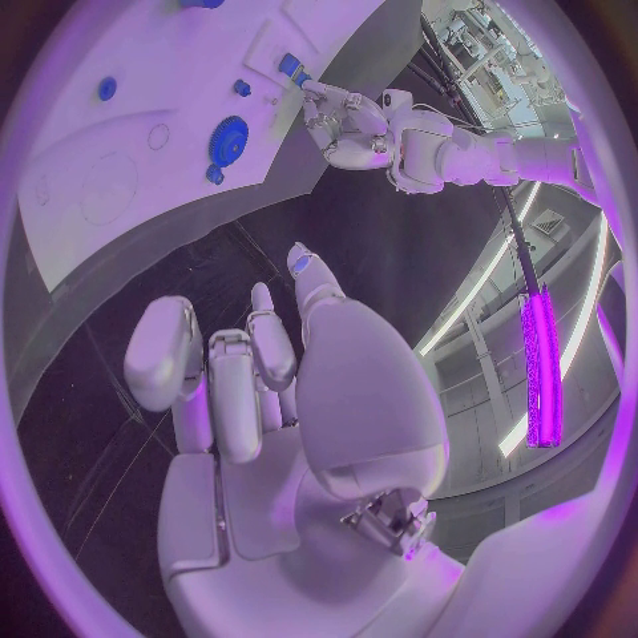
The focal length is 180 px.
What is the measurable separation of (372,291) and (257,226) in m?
0.726

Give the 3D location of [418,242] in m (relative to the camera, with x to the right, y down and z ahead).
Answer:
(0.621, -0.360, 0.914)

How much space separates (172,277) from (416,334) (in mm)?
1461

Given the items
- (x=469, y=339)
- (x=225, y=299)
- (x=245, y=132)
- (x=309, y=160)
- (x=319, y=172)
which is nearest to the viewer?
(x=245, y=132)

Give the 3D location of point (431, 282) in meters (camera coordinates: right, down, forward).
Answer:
(0.762, -0.187, 0.996)

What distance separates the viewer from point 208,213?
268 millimetres

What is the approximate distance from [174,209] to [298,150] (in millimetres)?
315

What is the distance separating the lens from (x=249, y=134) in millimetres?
206

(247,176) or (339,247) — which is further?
(339,247)

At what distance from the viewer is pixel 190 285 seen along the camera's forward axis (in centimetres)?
68.1

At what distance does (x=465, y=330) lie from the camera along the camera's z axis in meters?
2.311

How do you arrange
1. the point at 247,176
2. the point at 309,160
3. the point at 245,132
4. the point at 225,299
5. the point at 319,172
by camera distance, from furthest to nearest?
the point at 225,299 > the point at 319,172 > the point at 309,160 > the point at 247,176 > the point at 245,132

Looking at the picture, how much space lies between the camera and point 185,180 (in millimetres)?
169

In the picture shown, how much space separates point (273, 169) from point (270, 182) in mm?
40

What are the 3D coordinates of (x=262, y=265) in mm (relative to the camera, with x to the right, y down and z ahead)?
(-255, -219, 878)

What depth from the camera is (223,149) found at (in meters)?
0.171

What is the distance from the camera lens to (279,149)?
303mm

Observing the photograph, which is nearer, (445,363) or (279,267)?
(279,267)

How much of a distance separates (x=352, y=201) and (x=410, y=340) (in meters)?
0.828

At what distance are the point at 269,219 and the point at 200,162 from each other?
2.482ft

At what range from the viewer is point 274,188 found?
1.385 feet

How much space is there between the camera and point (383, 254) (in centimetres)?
95.4
